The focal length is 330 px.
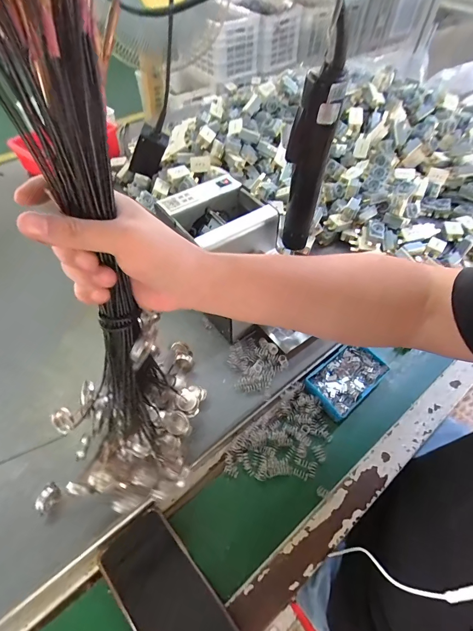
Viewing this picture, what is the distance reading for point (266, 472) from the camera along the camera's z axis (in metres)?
0.40

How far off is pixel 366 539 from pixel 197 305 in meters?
0.32

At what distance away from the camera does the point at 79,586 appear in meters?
0.35

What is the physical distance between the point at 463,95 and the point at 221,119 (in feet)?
3.91

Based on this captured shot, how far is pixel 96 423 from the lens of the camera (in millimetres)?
363

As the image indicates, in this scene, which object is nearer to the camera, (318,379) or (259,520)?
(259,520)

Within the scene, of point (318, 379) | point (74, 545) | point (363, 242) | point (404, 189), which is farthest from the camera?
point (404, 189)

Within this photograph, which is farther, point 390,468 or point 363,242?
point 363,242

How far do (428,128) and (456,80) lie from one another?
2.354 feet

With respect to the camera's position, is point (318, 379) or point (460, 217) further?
point (460, 217)

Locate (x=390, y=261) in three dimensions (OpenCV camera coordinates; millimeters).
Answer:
(145, -51, 307)

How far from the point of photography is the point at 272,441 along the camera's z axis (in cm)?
41.8

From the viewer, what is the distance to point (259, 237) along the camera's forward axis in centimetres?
47.0

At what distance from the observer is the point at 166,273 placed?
234mm

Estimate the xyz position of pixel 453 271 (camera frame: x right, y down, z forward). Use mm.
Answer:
(202, -41, 304)

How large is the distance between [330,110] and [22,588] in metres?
0.55

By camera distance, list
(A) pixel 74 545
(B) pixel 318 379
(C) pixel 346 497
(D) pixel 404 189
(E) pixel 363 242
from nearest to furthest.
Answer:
(A) pixel 74 545
(C) pixel 346 497
(B) pixel 318 379
(E) pixel 363 242
(D) pixel 404 189

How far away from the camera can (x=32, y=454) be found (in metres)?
0.39

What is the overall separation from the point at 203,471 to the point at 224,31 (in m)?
2.24

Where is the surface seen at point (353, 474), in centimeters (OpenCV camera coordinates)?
(14.7, 19.9, 40.8)

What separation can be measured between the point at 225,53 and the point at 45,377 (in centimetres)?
197.3

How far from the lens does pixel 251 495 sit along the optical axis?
1.345 feet

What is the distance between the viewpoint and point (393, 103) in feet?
2.33
